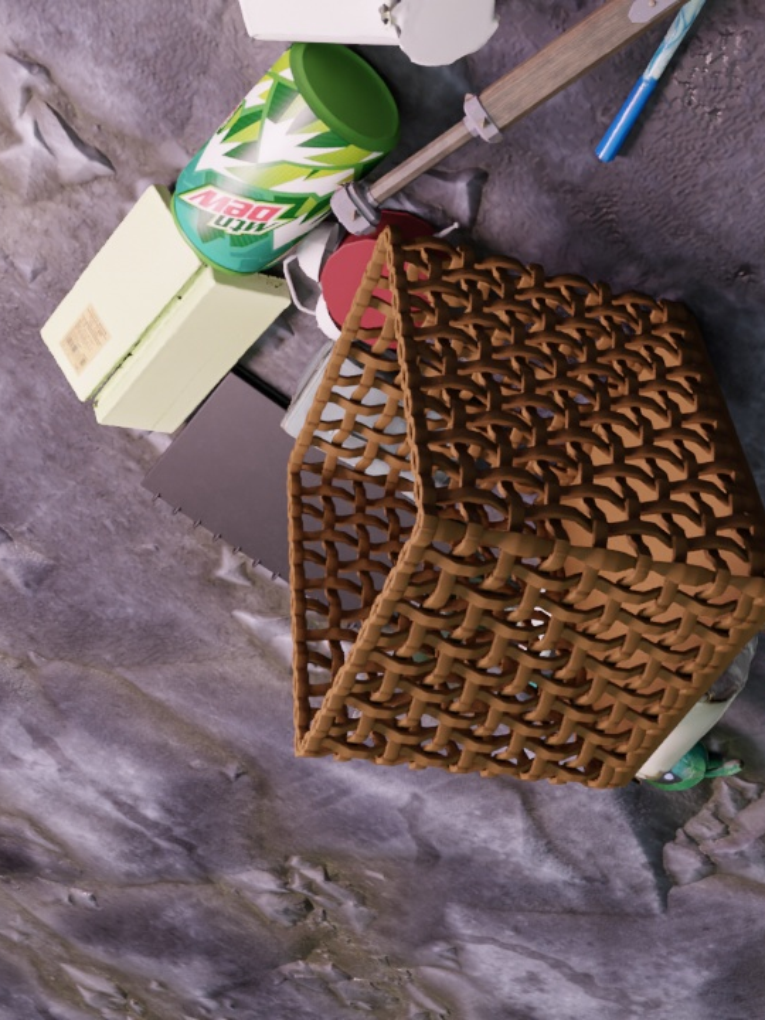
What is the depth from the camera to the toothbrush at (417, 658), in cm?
104.2
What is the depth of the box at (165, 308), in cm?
93.6
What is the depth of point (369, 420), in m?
0.927
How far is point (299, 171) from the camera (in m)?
0.764
